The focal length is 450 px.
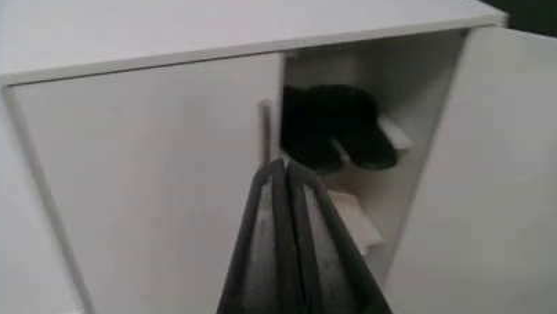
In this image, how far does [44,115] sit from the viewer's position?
1.149 ft

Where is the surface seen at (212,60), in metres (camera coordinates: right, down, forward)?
(-0.056, -0.080, 0.383)

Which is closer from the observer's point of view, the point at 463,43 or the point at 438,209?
the point at 463,43

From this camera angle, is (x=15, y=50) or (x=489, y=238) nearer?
(x=15, y=50)

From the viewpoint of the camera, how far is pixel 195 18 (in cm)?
42.8

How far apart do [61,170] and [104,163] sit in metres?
0.04

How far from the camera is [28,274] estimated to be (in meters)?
0.77

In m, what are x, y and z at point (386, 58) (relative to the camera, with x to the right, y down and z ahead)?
(0.152, -0.139, 0.674)

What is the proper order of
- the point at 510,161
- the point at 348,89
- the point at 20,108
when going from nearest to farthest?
the point at 20,108 < the point at 510,161 < the point at 348,89

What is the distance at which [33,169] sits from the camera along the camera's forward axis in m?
0.37

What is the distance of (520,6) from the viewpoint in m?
0.62

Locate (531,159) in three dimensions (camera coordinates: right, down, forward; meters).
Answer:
(0.284, 0.004, 0.532)

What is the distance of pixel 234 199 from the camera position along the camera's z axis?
48.2 centimetres

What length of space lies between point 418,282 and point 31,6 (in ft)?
2.07

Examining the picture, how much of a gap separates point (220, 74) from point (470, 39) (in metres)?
0.26

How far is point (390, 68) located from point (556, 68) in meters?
0.23

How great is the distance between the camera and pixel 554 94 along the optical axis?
1.592 feet

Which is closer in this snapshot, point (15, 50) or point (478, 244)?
point (15, 50)

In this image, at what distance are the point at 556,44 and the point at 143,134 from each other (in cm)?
39.8

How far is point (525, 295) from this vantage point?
631 mm

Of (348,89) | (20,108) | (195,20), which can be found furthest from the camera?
(348,89)

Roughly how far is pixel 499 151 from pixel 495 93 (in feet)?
0.24

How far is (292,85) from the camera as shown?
73.8 centimetres
